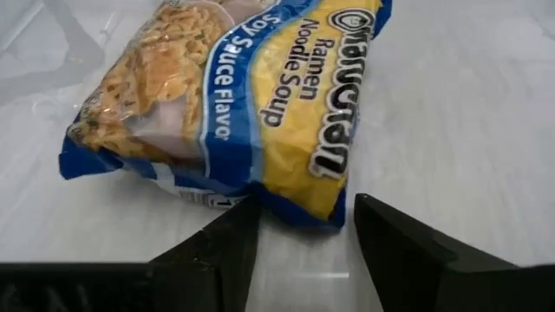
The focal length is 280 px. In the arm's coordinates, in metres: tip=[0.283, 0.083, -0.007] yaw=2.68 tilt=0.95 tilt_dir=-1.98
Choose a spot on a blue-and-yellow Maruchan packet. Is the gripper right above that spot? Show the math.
Blue-and-yellow Maruchan packet: at (218, 113)
Going straight down, the gripper lands at: (306, 204)
Offset right in the picture ≈ -0.025 m
Offset up in the picture ≈ 0.011 m
Picture right, in the arm's axes = (cos(yaw), sin(yaw)) = (cos(2.68), sin(2.68)) = (-0.895, 0.445)
Picture up, in the arm's axes = (-sin(yaw), cos(yaw)) = (-0.445, -0.895)
Move = offset right × picture right + offset up × picture up = -0.025 × (-0.895, 0.445) + 0.011 × (-0.445, -0.895) = (0.017, -0.021) m
New position = tip + move = (0.283, 0.083) + (0.017, -0.021) = (0.300, 0.062) m
Length of the move = √(0.017² + (-0.021)²) = 0.027 m
Lined up (within 0.02 m)? 0.027 ≥ 0.02, so no
